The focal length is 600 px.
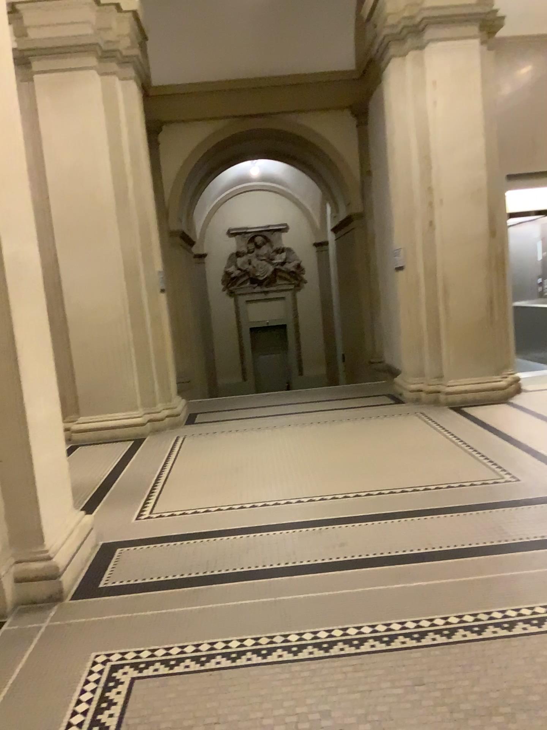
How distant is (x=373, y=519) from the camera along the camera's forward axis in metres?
3.75

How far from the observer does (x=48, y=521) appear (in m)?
3.23

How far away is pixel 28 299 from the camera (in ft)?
10.6

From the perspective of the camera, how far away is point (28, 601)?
3006mm

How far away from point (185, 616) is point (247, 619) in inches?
12.0

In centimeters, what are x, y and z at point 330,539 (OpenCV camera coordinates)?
(34, 106, 351)

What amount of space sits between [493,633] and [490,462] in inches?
87.7

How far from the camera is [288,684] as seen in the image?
225cm

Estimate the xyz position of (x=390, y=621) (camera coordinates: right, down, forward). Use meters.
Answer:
(0.51, 1.13, 2.59)

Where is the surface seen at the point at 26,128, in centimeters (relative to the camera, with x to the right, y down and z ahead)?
(-135, -125, 330)

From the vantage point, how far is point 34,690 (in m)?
2.33

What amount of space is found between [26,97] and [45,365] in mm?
1485

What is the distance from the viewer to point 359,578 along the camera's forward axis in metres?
2.99

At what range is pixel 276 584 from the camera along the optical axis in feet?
9.88

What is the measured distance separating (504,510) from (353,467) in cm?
136

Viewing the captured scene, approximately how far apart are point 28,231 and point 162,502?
2129 mm

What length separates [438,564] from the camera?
3.05 m

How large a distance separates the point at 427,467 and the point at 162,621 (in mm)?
2486
